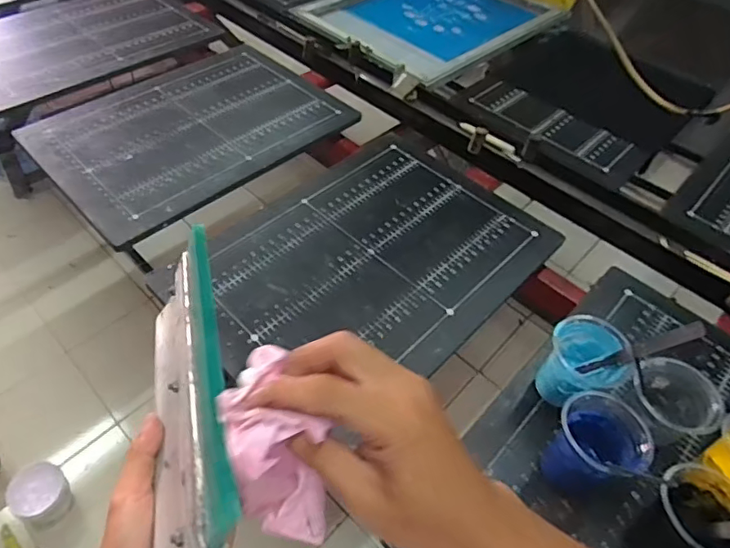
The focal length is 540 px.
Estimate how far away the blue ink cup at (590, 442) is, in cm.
61.8
